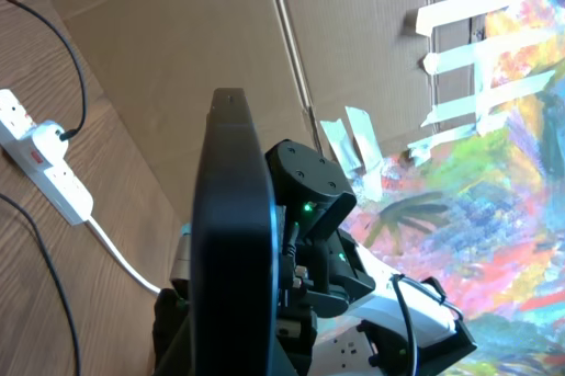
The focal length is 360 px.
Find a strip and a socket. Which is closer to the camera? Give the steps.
Strip: pixel (477, 103), depth ≈ 91.4 cm
Socket: pixel (29, 140), depth ≈ 43.5 cm
Comparison: 43.5 < 91.4
Answer: socket
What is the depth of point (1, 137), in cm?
43.9
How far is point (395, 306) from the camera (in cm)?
36.3
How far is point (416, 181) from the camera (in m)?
1.044
